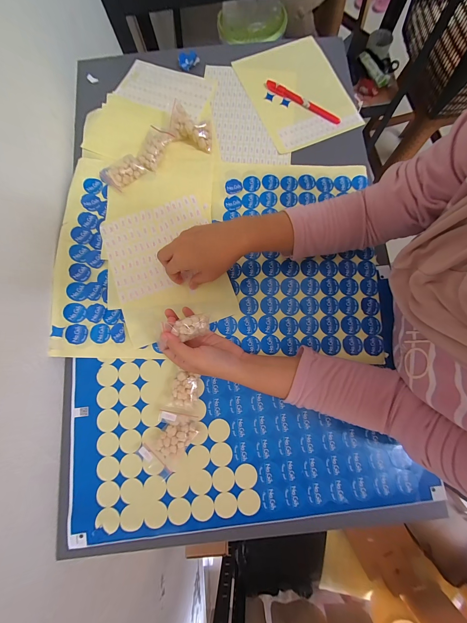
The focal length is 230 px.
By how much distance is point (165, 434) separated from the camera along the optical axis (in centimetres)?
30.6

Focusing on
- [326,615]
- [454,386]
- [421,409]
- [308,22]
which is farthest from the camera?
[308,22]

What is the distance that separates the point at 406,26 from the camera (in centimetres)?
93.8

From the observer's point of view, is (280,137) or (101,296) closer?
(101,296)

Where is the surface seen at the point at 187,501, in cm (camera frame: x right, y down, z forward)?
(-6.0, 24.7, 30.5)

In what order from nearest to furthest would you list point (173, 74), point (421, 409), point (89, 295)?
point (421, 409), point (89, 295), point (173, 74)

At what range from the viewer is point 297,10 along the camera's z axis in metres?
0.990

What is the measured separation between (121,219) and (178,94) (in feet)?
0.860

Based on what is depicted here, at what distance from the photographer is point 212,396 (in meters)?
0.329

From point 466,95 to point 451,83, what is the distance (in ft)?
0.296

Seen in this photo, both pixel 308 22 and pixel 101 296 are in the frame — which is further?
pixel 308 22

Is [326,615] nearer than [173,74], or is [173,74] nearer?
[173,74]

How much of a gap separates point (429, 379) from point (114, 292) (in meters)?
0.404

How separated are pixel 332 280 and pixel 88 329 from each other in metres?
0.370

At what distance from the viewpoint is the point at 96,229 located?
372 millimetres

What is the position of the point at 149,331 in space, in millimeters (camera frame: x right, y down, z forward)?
(-122, 30, 340)

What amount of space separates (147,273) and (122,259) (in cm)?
4.5

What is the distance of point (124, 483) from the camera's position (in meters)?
0.308

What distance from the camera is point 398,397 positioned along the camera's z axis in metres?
0.271

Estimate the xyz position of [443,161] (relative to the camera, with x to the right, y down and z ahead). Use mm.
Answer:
(196, -140, 219)

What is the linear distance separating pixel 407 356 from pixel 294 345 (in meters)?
0.133

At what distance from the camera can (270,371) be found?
28.8 cm

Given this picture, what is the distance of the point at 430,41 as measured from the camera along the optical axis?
73.6 cm
